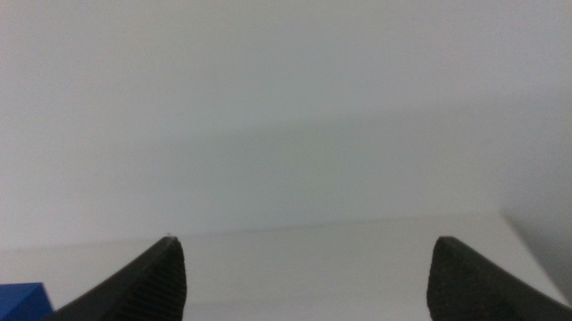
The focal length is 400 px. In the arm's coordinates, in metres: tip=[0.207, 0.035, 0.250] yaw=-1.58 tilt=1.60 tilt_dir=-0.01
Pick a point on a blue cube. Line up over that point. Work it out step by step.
Blue cube: at (21, 297)
Where the gripper would land: below the picture
Gap right in the picture ≈ -0.244 m
Gap up in the picture ≈ 0.182 m
Picture right, in the arm's axes = (cos(yaw), sin(yaw)) = (cos(-1.58), sin(-1.58)) = (-0.009, -1.000)
Picture up, in the arm's axes = (-sin(yaw), cos(yaw)) = (1.000, -0.009)
Move = gap right × picture right + gap up × picture up = -0.244 × (-0.009, -1.000) + 0.182 × (1.000, -0.009) = (0.184, 0.242) m
New position = tip + move = (0.207, 0.035) + (0.184, 0.242) = (0.391, 0.277) m
Distance to move = √(0.184² + 0.242²) = 0.304 m
Lined up before moving (within 0.02 m)? 0.304 ≥ 0.02, so no
